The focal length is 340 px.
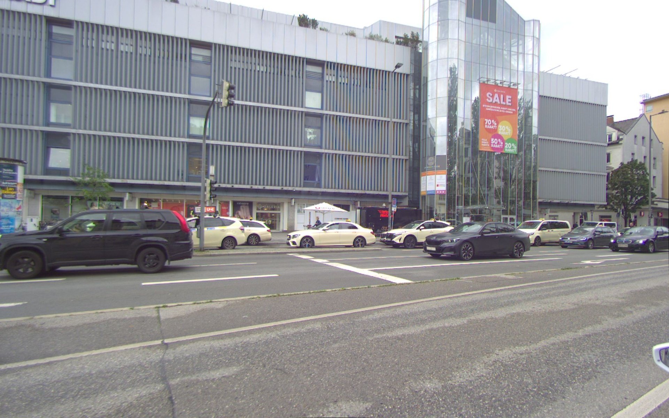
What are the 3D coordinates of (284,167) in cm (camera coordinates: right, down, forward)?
(-548, -436, 3563)

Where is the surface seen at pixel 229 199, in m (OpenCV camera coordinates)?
(-10.98, -1.24, 35.15)

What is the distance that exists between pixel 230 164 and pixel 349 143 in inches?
492

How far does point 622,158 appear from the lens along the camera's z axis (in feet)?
189

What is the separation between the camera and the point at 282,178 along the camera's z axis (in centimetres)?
3533

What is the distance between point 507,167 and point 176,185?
33.8 meters

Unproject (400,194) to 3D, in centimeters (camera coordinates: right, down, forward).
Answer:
(737, -192, 3970)

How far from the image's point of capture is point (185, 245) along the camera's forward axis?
9.48 meters

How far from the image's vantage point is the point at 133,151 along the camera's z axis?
101 feet

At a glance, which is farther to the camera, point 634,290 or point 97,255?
point 97,255

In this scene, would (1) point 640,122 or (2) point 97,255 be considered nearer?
(2) point 97,255

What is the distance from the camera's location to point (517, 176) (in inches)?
1465

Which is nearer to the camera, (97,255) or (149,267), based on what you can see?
(97,255)

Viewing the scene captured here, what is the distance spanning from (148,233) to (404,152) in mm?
33587

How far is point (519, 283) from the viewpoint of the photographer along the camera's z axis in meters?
7.20

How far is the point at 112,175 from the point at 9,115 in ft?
28.8

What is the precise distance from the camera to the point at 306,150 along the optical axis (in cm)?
3631

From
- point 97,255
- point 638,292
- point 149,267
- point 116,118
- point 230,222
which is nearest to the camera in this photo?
point 638,292

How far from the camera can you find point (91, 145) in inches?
1198

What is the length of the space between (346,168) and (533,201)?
20914 mm

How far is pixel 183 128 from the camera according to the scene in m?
32.7

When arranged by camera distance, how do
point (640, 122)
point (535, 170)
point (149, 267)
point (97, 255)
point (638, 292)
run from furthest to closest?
point (640, 122) → point (535, 170) → point (149, 267) → point (97, 255) → point (638, 292)

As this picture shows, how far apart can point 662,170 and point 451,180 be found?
5750cm
